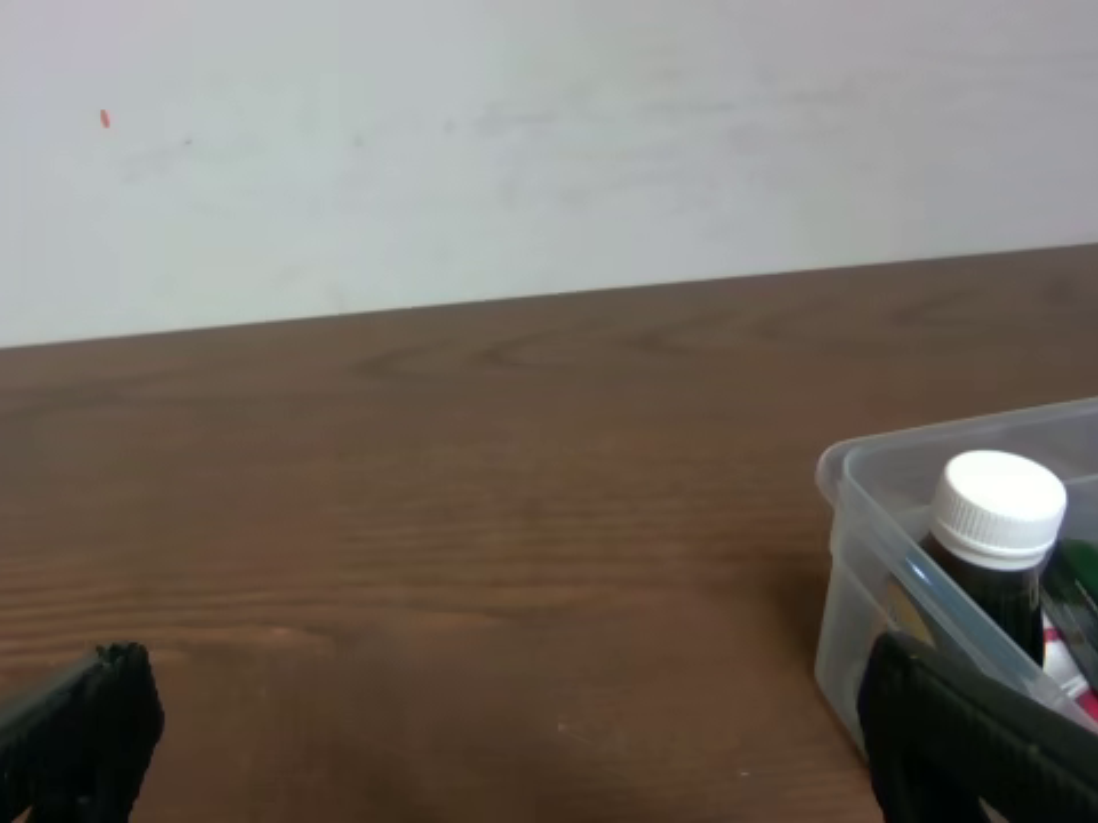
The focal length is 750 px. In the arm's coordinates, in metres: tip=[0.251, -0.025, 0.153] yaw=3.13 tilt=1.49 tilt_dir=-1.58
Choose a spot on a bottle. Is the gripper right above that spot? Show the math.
Bottle: at (1000, 499)
Spot straight below the gripper: below the picture
Offset right in the picture ≈ 0.137 m
Offset up in the picture ≈ 0.096 m
Picture right, in the arm's axes = (cos(yaw), sin(yaw)) = (cos(3.13), sin(3.13)) = (-1.000, 0.012)
Picture up, in the arm's axes = (-sin(yaw), cos(yaw)) = (-0.012, -1.000)
Move = offset right · picture right + offset up · picture up = 0.137 · (-1.000, 0.012) + 0.096 · (-0.012, -1.000) = (-0.138, -0.094) m
New position = tip + move = (0.251, -0.025) + (-0.138, -0.094) = (0.113, -0.119) m
Distance to move = √((-0.138)² + (-0.094)²) = 0.167 m
Lined up (within 0.02 m)? 0.167 ≥ 0.02, so no
